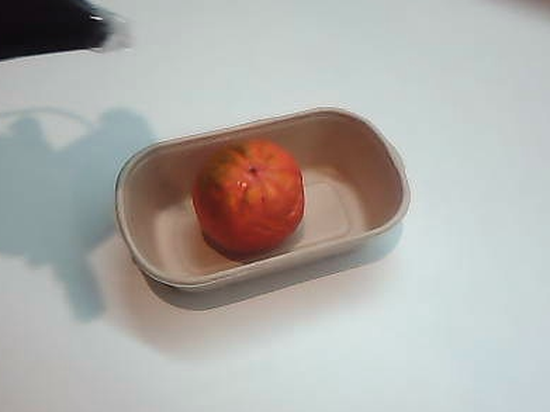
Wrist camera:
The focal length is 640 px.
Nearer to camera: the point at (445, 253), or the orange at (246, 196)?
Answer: The orange at (246, 196).
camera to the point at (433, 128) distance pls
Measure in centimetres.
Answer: 52.0 cm.
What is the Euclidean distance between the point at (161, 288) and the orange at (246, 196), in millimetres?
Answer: 93 mm.
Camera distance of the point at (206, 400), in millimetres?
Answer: 389 mm.
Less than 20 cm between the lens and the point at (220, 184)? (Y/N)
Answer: N.
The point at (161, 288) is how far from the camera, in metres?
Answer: 0.430 m.
